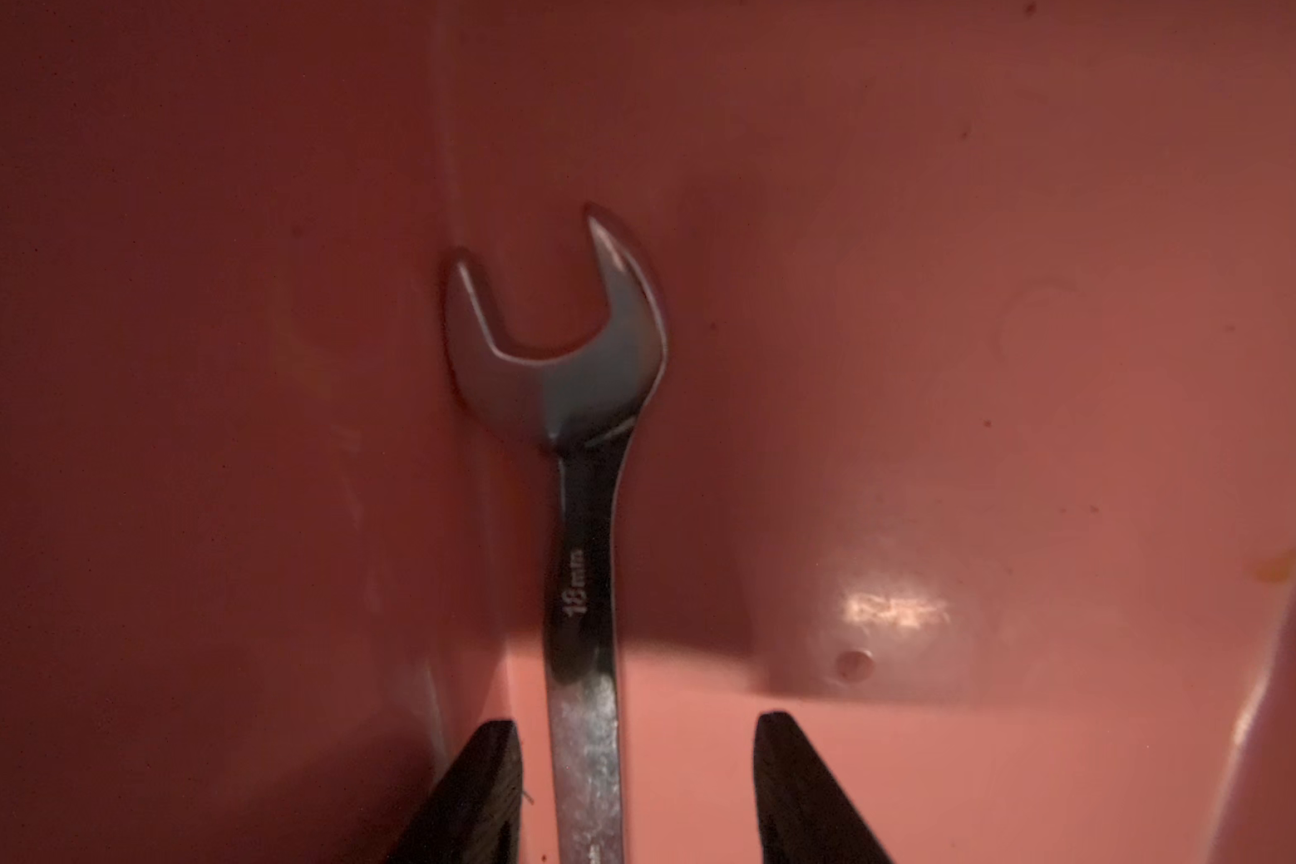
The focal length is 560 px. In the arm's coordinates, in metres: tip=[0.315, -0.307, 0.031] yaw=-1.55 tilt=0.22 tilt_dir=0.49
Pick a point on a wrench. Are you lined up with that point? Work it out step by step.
Wrench: pixel (583, 556)
Going straight down, the gripper lands at: (651, 637)
Gap right in the picture ≈ -0.013 m
Gap up in the picture ≈ 0.017 m
Picture right, in the arm's axes = (cos(yaw), sin(yaw)) = (cos(-1.55), sin(-1.55)) = (0.021, -1.000)
Picture up, in the arm's axes = (-sin(yaw), cos(yaw)) = (1.000, 0.021)
Move = gap right × picture right + gap up × picture up = -0.013 × (0.021, -1.000) + 0.017 × (1.000, 0.021) = (0.017, 0.013) m
New position = tip + move = (0.315, -0.307) + (0.017, 0.013) = (0.332, -0.294) m
Length of the move = √(0.017² + 0.013²) = 0.021 m
Lined up (within 0.02 m)? 0.021 ≥ 0.02, so no
